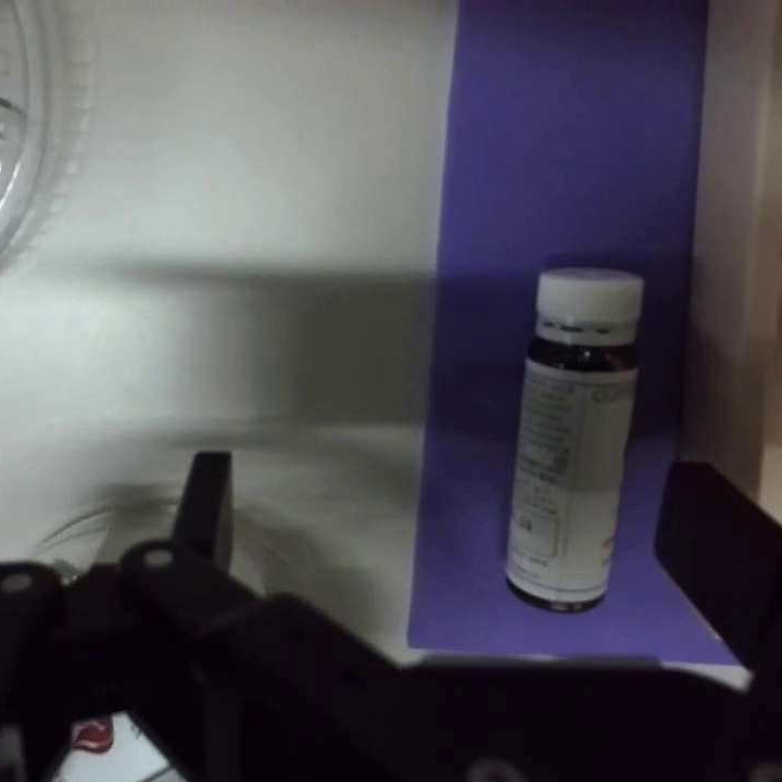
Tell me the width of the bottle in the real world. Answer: About 2.3 cm
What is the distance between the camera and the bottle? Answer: About 17.6 cm
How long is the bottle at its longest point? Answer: About 7.8 cm
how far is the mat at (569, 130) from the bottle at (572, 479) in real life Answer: About 7.7 cm
